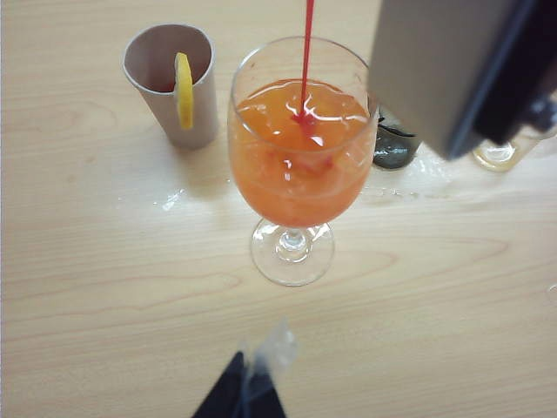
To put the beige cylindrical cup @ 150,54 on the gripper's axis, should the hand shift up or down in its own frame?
Up.
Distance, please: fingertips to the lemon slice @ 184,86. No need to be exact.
Roughly 227 millimeters.
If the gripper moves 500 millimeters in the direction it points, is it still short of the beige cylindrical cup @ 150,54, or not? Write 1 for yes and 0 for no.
0
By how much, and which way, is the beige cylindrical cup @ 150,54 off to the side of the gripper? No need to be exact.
Left by 110 millimeters.
